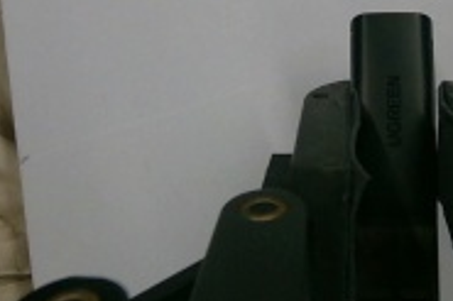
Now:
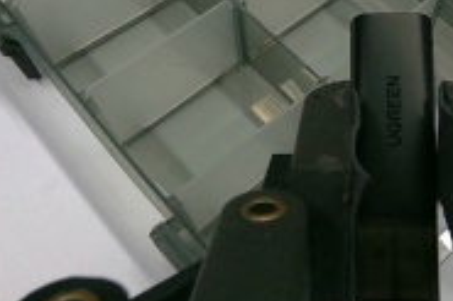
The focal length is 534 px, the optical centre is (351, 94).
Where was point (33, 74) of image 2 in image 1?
out of view
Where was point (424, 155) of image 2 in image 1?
on the gripper
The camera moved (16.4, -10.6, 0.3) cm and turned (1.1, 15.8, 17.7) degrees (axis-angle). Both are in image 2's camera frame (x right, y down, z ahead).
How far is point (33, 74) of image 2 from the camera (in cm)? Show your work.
Same point in image 1: out of view, so can't triangulate
Estimated depth ≈ 21.4 cm
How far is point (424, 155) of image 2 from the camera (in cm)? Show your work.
Same point in image 1: it moves with the camera, so can't triangulate
Estimated depth ≈ 9.1 cm
